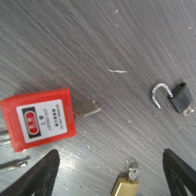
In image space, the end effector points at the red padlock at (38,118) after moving up.
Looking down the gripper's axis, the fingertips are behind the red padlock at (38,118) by 0.7 cm.
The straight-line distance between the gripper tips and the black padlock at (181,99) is 12.4 cm.
